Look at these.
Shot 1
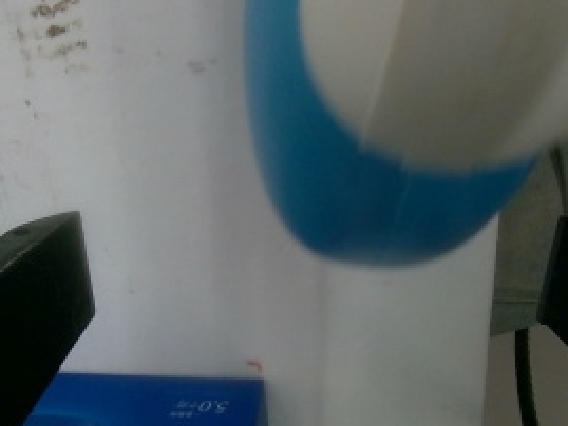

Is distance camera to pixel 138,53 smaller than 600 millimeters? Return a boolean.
True
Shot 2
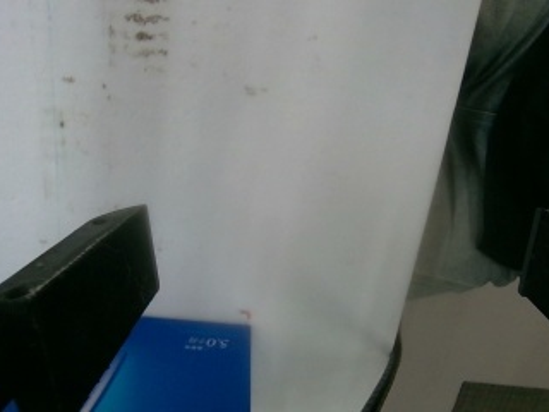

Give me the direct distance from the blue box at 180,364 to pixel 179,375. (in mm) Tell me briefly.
They're about 10 millimeters apart.
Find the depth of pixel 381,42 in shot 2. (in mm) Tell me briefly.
270 millimeters from the camera.
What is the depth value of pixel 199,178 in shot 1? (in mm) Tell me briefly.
About 266 millimeters.
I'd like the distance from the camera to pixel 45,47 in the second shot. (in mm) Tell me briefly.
It's roughly 262 millimeters from the lens.
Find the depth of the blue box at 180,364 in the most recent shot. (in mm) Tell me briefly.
Around 279 millimeters.
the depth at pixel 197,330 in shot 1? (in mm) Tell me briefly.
About 295 millimeters from the camera.
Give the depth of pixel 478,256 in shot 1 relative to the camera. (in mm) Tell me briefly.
I'd estimate 269 millimeters.
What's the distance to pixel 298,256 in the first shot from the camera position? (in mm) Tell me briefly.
276 millimeters or so.
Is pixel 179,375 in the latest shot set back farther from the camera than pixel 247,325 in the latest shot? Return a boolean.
False
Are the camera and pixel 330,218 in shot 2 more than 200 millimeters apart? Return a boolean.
True
